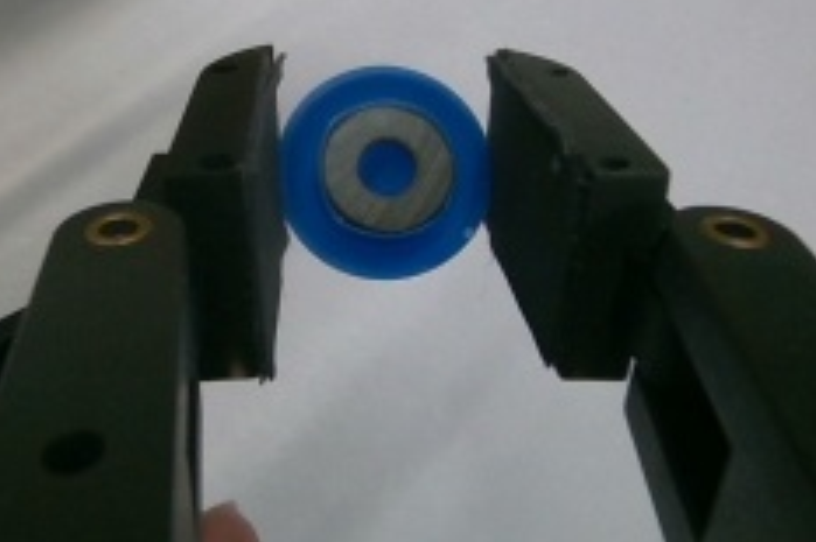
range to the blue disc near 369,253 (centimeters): 10
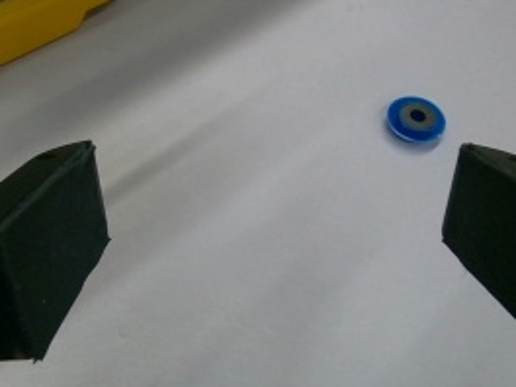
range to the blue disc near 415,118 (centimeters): 22
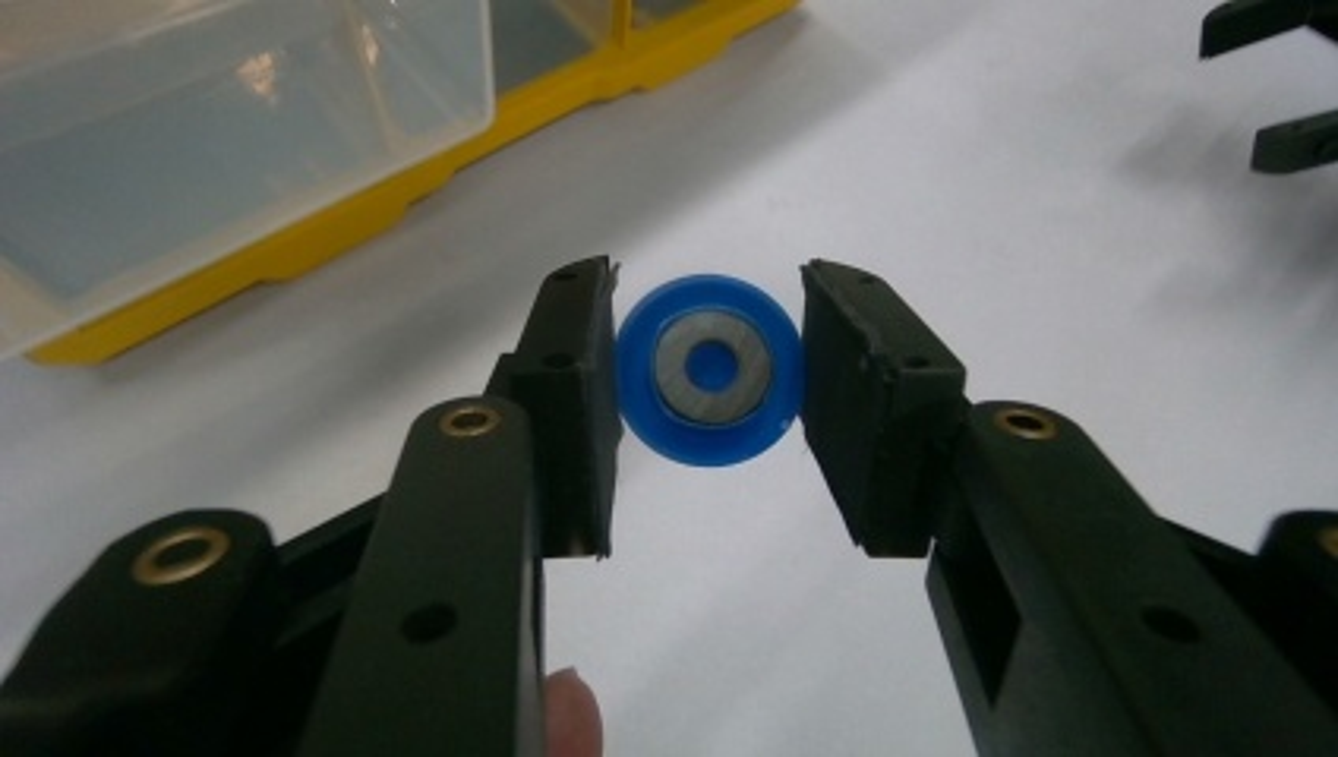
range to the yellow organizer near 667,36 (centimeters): 33
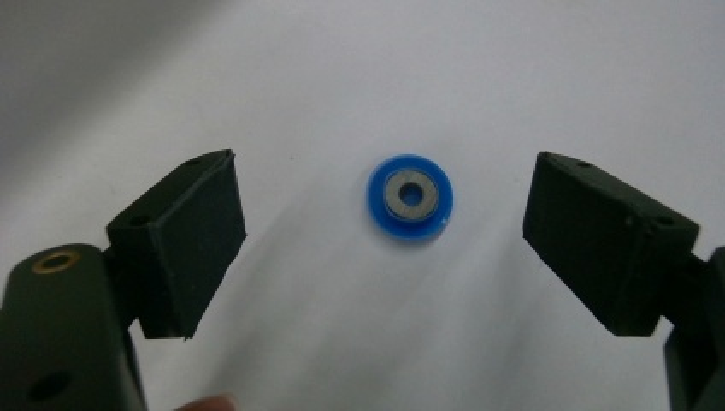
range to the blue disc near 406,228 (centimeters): 12
